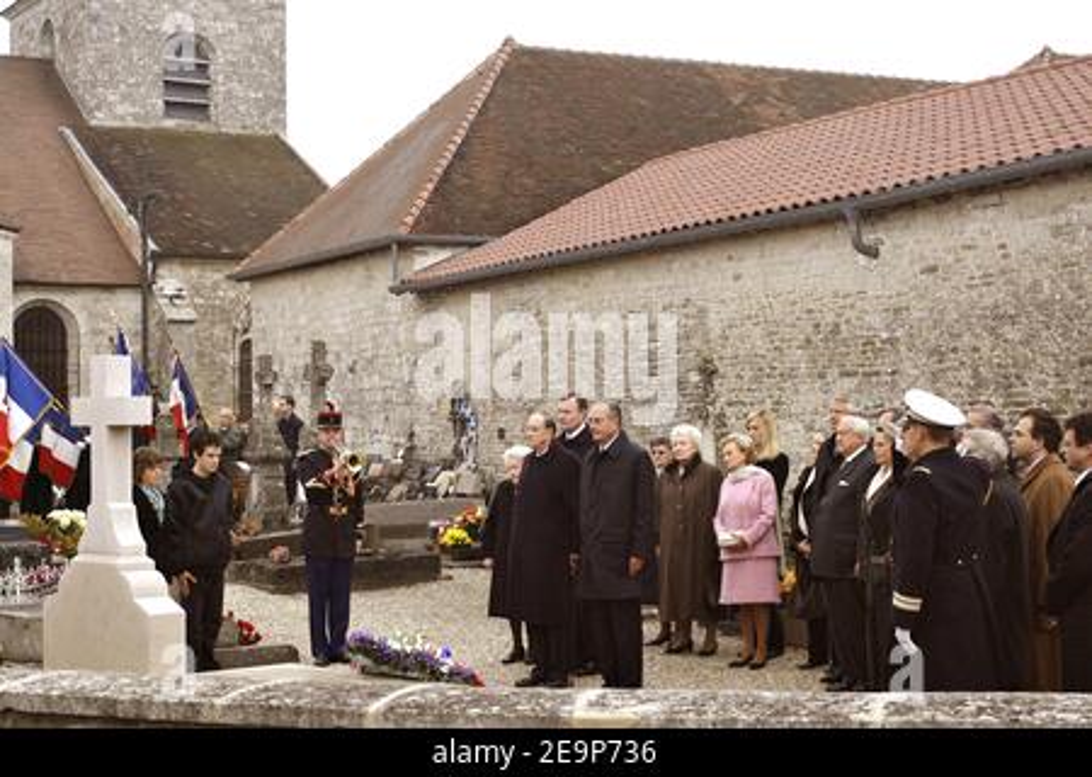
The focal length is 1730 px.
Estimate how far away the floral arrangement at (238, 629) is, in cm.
1046.9
